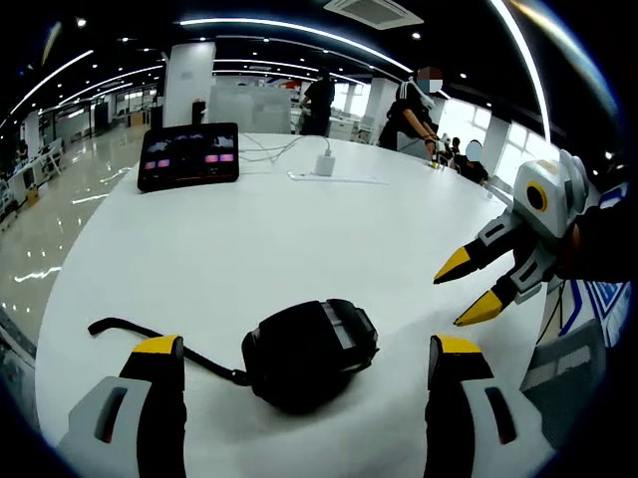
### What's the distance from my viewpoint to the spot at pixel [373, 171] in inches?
27.1 in.

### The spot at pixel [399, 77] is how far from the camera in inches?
161.6 in.

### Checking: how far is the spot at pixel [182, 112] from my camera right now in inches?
124.2 in.

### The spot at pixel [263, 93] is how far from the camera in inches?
34.7 in.

